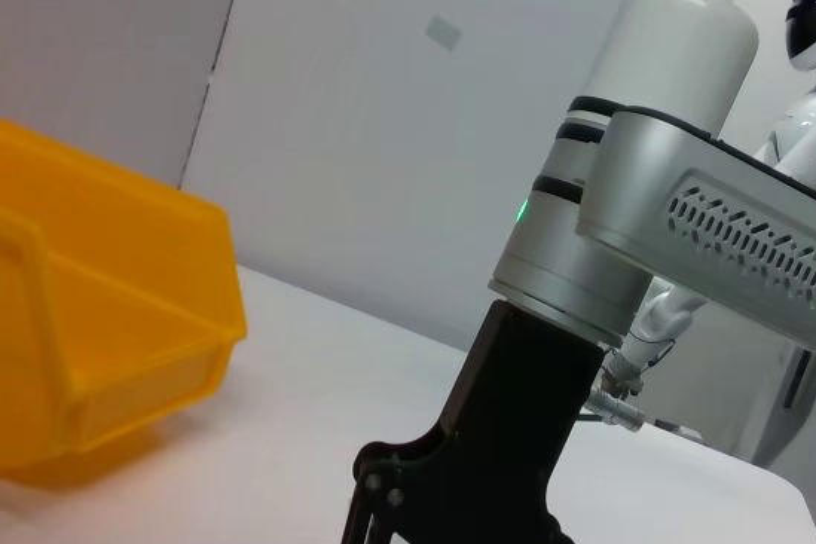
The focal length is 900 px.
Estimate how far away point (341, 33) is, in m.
0.83
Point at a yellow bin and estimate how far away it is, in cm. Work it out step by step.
Position in the image: (103, 338)
Opposite edges: (123, 168), (123, 465)
Size in pixels = 465 - 168 = 297 px
True size ≈ 16.4 cm
Distance = focal length · true size / size in pixels = 900 · 16.4 / 297 = 49.7 cm
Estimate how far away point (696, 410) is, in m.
2.56
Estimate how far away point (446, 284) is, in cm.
84.4
